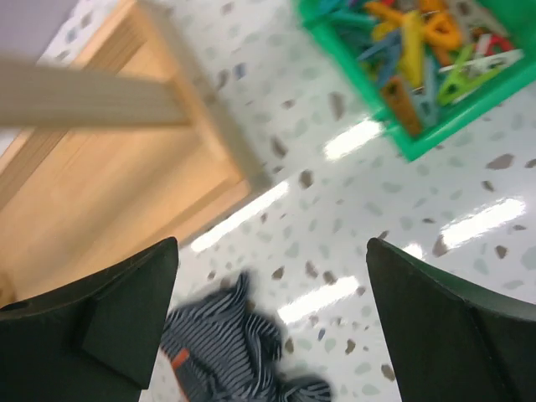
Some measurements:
Where does the green bin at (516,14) sit laterally compared with the fingertips?
Approximately 6.6 inches to the right.
Is the red clip at (497,41) positioned less than 6 inches from the arm's fingertips? Return a boolean.
false
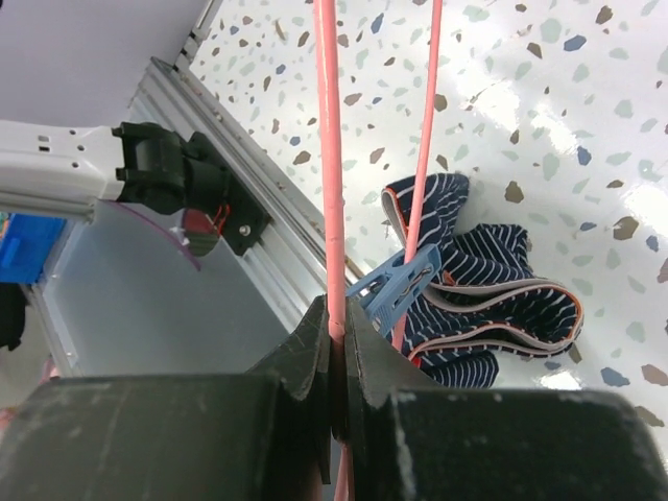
Where does the pinstriped underwear sit laterally compared with the fingertips?
Approximately 3.9 inches to the right.
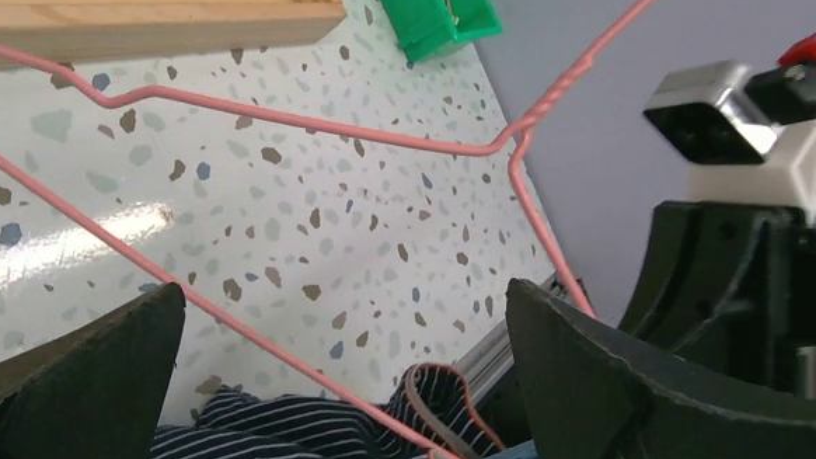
Where does the red clip at (795,58) sit laterally compared with the fingertips?
Approximately 6.6 inches to the right.
